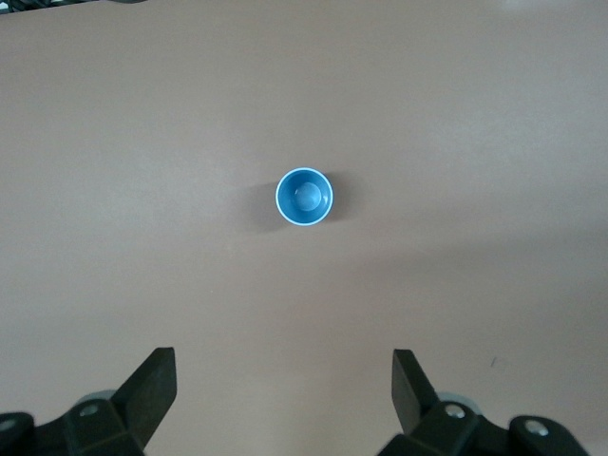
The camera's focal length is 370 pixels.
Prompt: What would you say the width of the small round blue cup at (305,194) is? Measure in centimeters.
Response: 8.7 centimeters or so.

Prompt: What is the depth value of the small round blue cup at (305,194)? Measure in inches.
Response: That's 23.6 inches.

